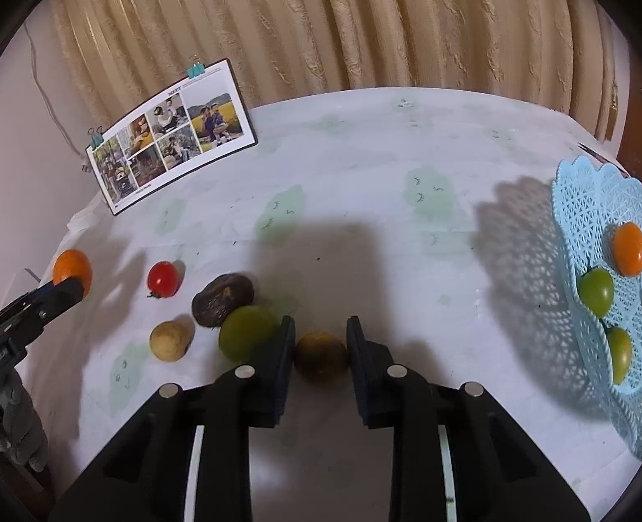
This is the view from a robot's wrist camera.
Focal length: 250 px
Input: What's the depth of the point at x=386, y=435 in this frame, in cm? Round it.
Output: 9
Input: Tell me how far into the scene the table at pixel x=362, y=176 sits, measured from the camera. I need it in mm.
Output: 212
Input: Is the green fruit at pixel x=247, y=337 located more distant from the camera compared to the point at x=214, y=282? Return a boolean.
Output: False
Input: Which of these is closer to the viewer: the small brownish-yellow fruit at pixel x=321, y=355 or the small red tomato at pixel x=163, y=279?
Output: small brownish-yellow fruit
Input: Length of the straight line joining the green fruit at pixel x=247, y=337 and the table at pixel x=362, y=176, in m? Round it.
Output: 0.17
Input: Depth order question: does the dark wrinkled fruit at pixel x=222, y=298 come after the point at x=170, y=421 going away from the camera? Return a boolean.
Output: True
